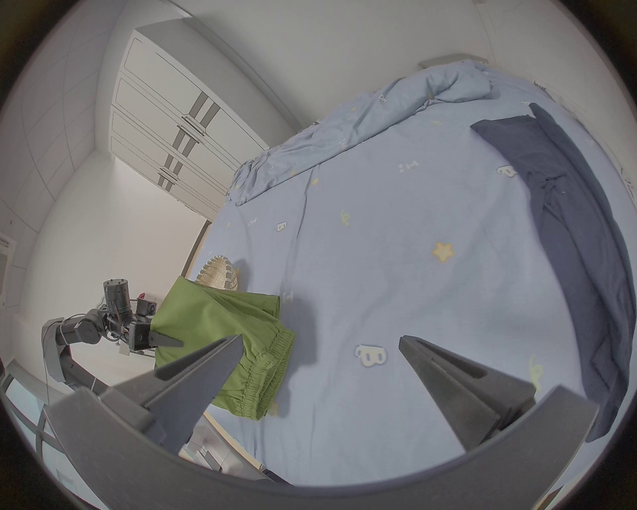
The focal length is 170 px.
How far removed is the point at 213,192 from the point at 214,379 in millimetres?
2084

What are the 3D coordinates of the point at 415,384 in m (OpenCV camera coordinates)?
(0.133, 0.176, 0.179)

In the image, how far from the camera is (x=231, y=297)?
27.3 cm

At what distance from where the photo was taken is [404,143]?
406mm

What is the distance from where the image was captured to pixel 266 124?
3.705 ft

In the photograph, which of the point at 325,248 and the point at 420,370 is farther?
the point at 325,248

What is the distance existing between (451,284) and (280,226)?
48.3cm

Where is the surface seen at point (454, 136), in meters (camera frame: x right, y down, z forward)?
(0.354, -0.307, 0.314)

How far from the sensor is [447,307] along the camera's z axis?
204 mm

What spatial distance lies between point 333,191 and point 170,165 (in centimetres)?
190.8

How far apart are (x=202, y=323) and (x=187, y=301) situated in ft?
0.16

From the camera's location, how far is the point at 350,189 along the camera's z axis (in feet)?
1.45

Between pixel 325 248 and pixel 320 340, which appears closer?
pixel 320 340

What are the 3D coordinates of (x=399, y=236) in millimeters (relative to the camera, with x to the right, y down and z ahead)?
(152, -33, 300)

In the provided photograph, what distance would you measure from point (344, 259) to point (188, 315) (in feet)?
1.03

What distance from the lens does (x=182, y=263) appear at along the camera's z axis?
2910mm

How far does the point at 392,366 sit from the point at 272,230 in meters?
0.50

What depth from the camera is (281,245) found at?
0.50m

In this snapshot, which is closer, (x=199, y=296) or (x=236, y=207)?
(x=199, y=296)

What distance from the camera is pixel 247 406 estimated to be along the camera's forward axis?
0.754 ft

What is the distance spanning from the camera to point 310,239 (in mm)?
437

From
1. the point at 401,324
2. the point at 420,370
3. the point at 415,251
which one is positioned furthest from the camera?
the point at 415,251

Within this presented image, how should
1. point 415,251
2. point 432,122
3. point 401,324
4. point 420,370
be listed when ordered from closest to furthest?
point 420,370 < point 401,324 < point 415,251 < point 432,122
